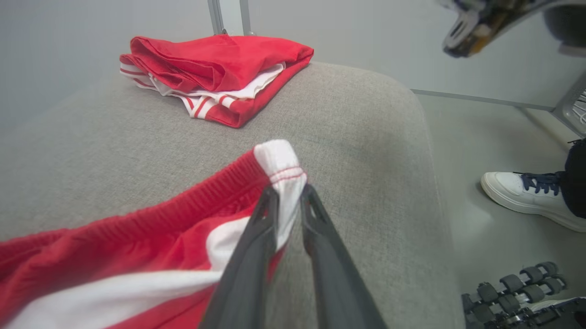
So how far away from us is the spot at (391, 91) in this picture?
28.9 centimeters from the camera.

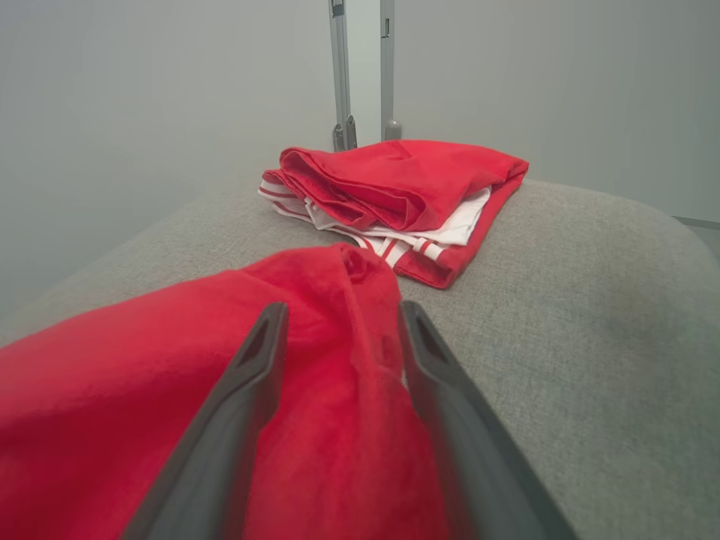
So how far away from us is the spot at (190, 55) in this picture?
58.6 centimeters from the camera.

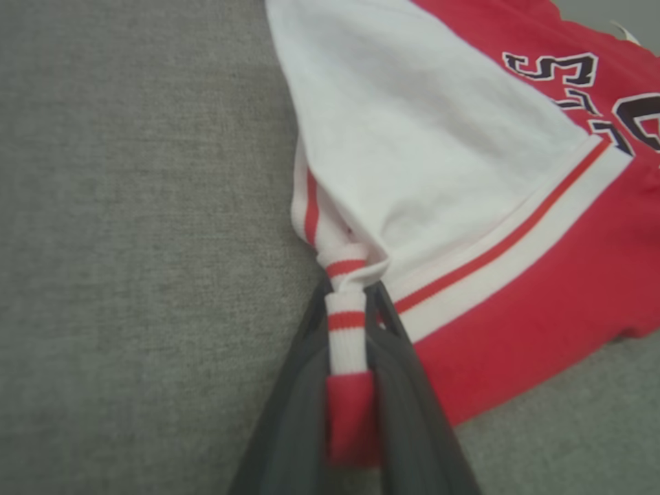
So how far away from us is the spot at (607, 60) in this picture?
18.9 centimeters from the camera.

